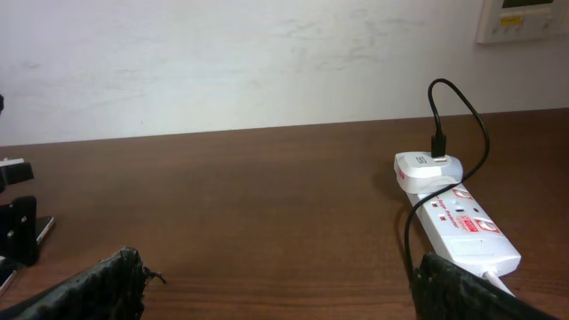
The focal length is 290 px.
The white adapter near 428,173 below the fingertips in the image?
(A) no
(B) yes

A

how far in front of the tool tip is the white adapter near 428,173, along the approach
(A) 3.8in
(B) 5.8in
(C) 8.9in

C

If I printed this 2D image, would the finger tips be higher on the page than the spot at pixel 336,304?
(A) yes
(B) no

A

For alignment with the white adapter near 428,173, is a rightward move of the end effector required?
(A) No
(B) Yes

B

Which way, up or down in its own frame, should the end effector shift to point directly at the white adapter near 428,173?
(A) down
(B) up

A

